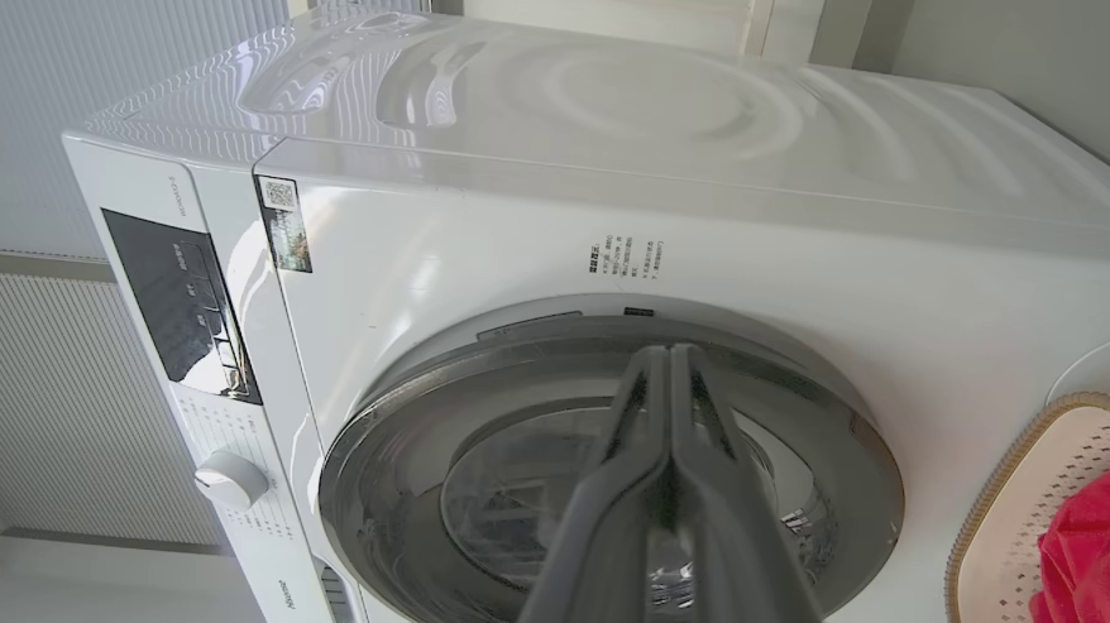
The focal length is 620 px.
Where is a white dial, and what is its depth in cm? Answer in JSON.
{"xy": [231, 482], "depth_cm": 53.5}
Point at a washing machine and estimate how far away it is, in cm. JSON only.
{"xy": [429, 206], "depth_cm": 40.2}
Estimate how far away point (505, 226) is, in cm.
40.5
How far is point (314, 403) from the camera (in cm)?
48.3
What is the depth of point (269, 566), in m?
0.61
